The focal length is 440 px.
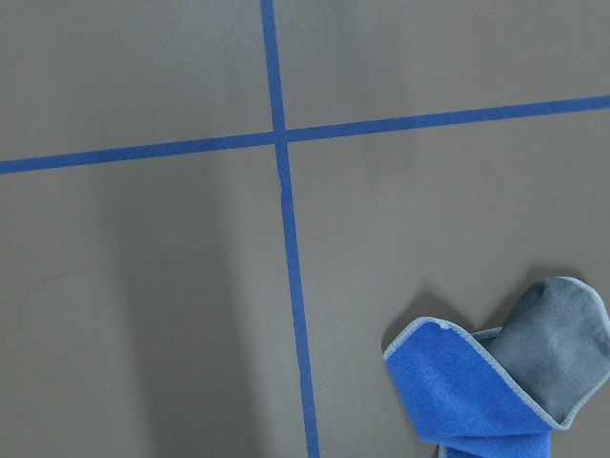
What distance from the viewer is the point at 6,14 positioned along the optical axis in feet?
1.16

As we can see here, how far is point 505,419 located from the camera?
1.104 ft

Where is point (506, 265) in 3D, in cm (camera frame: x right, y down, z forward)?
(16.5, 3.1, 36.3)

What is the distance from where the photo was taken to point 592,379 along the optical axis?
0.35 m

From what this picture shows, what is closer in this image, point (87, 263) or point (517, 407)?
point (517, 407)

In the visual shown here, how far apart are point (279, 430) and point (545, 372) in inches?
8.59

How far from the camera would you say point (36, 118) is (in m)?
0.36

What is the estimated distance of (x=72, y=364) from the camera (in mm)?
367

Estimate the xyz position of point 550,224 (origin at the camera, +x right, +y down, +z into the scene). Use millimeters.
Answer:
(201, -2, 362)

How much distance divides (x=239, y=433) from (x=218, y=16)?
1.122 ft

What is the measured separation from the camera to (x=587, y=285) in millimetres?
343

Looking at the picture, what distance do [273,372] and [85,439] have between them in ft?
0.55

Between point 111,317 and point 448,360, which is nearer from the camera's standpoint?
point 448,360

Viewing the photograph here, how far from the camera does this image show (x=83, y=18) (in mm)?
353

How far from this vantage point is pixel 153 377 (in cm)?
36.7

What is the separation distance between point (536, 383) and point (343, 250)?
181mm

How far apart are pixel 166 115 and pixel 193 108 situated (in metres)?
0.02

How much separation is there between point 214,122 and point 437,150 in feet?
0.60

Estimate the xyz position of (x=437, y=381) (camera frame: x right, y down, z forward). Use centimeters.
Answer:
(10.1, 11.9, 34.2)

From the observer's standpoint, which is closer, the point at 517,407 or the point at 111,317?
the point at 517,407

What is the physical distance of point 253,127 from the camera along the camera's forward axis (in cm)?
35.7
